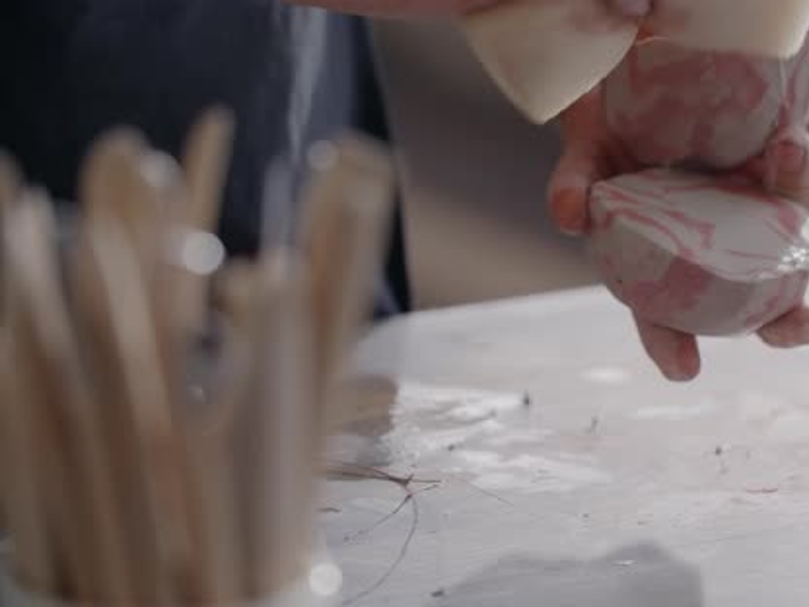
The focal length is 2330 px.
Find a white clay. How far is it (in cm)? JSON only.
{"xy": [701, 249], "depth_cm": 100.3}
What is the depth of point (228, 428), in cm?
73.5
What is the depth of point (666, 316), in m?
1.02
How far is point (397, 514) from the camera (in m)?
1.03
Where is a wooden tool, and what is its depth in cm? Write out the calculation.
Location: (345, 240)
Opposite edges: (325, 388), (356, 139)
Apparent size = √((356 - 325)² + (388 - 139)²) = 251 px
True size ≈ 7.9 cm
Depth = focal length × true size / apparent size = 2330 × 7.9 / 251 = 73.3 cm
